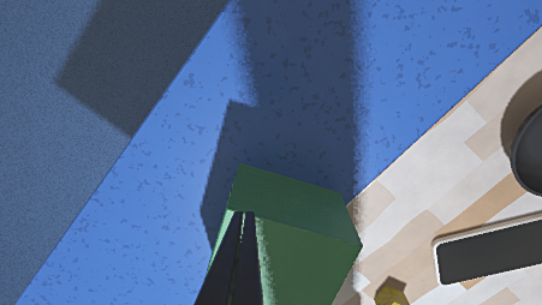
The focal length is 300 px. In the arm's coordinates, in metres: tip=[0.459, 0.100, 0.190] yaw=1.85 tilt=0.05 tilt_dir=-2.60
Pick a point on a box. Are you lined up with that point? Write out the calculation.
Box: at (295, 241)
Where the gripper would land: (260, 119)
Gap right in the picture ~ 0.032 m
Gap up in the picture ~ -0.075 m
Picture right, in the arm's axes = (cos(yaw), sin(yaw)) = (cos(1.85), sin(1.85)) = (-0.276, 0.961)
Picture up, in the arm's axes = (-sin(yaw), cos(yaw)) = (-0.961, -0.276)
Move = gap right * picture right + gap up * picture up = 0.032 * (-0.276, 0.961) + (-0.075) * (-0.961, -0.276) = (0.063, 0.051) m
Goal = tip + move = (0.459, 0.100) + (0.063, 0.051) = (0.522, 0.151) m
Length of the move = sqrt(0.063**2 + 0.051**2) = 0.081 m
Lined up (within 0.02 m)? 0.081 >= 0.02, so no
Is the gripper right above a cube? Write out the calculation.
Cube: at (392, 304)
Where the gripper would land: (260, 119)
Gap right in the picture ~ 0.157 m
Gap up in the picture ~ -0.208 m
Picture right, in the arm's axes = (cos(yaw), sin(yaw)) = (cos(1.85), sin(1.85)) = (-0.276, 0.961)
Picture up, in the arm's axes = (-sin(yaw), cos(yaw)) = (-0.961, -0.276)
Move = gap right * picture right + gap up * picture up = 0.157 * (-0.276, 0.961) + (-0.208) * (-0.961, -0.276) = (0.157, 0.208) m
Goal = tip + move = (0.459, 0.100) + (0.157, 0.208) = (0.616, 0.308) m
Length of the move = sqrt(0.157**2 + 0.208**2) = 0.261 m
Lined up (within 0.02 m)? 0.261 >= 0.02, so no
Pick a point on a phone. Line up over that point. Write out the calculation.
Phone: at (499, 247)
Where the gripper would land: (260, 119)
Gap right in the picture ~ 0.272 m
Gap up in the picture ~ -0.139 m
Picture right, in the arm's axes = (cos(yaw), sin(yaw)) = (cos(1.85), sin(1.85)) = (-0.276, 0.961)
Picture up, in the arm's axes = (-sin(yaw), cos(yaw)) = (-0.961, -0.276)
Move = gap right * picture right + gap up * picture up = 0.272 * (-0.276, 0.961) + (-0.139) * (-0.961, -0.276) = (0.059, 0.300) m
Goal = tip + move = (0.459, 0.100) + (0.059, 0.300) = (0.518, 0.400) m
Length of the move = sqrt(0.059**2 + 0.300**2) = 0.306 m
Lined up already (within 0.02 m)? 0.306 >= 0.02, so no
